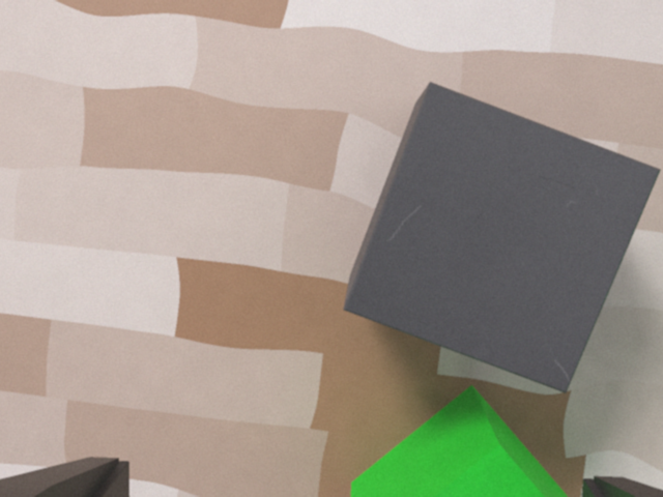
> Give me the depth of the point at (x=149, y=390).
about 16.9 centimeters
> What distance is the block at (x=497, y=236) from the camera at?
about 12.0 centimeters
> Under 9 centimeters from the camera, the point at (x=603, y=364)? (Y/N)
N
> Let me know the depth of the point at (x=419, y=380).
about 16.5 centimeters
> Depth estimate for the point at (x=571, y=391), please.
about 16.3 centimeters
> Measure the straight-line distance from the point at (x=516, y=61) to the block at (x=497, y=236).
about 5.4 centimeters
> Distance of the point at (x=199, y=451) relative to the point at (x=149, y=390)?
about 1.8 centimeters
